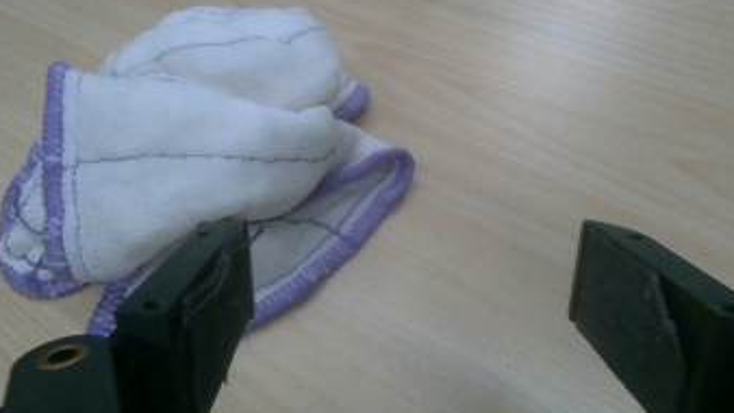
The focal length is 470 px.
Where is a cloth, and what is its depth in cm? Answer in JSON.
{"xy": [192, 140], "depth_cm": 14.0}
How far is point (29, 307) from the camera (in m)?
0.156
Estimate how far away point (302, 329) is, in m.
0.148
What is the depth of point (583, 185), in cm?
17.4
